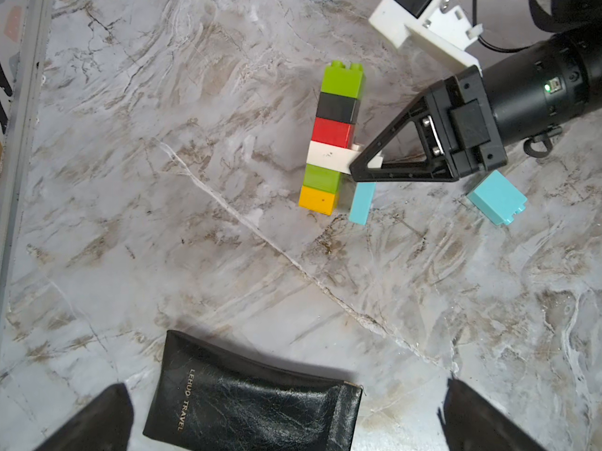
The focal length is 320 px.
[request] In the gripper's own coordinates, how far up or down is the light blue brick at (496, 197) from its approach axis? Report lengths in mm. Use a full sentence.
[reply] The up/down offset of the light blue brick at (496, 197) from the tool axis, in gripper coordinates, is 32 mm down.
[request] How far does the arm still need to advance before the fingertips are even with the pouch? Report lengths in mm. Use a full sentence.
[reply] To be level with the pouch, the gripper must still advance 105 mm.
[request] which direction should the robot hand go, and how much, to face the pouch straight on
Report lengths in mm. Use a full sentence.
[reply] Relative to where the gripper currently aims, the pouch lies 18 mm to the left and 172 mm down.
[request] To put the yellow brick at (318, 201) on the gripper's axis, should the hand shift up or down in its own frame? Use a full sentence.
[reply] In the gripper frame, pointing straight at the yellow brick at (318, 201) requires the gripper to move down.
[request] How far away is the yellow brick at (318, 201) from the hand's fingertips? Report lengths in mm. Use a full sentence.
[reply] The gap from the gripper tips to the yellow brick at (318, 201) is around 211 mm.
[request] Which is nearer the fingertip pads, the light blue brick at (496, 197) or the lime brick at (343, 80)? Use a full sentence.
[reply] Considering the light blue brick at (496, 197) and the lime brick at (343, 80), the one nearest the gripper tips turns out to be the lime brick.
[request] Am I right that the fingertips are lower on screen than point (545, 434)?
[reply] No.
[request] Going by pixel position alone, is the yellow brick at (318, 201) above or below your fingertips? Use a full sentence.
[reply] The yellow brick at (318, 201) appears above the fingertips in the photo.
